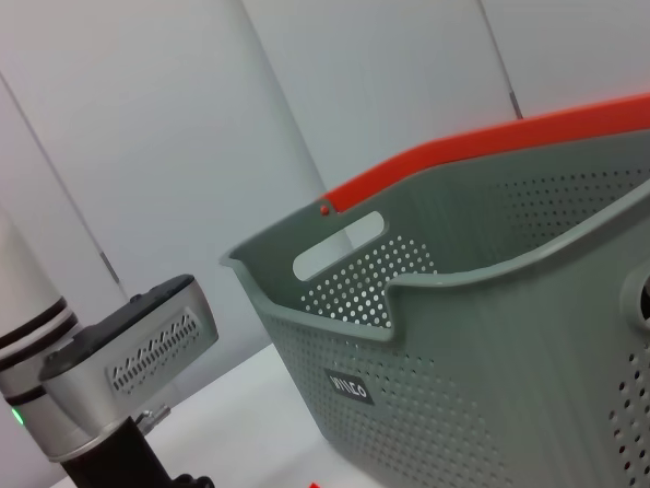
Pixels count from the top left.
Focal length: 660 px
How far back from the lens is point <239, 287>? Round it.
0.91 metres
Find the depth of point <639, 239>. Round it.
0.32 metres
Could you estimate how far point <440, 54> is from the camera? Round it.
0.60 metres
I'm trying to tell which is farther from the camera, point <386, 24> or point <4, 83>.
point <4, 83>
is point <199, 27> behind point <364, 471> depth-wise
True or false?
true
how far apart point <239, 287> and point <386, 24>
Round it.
0.42 metres
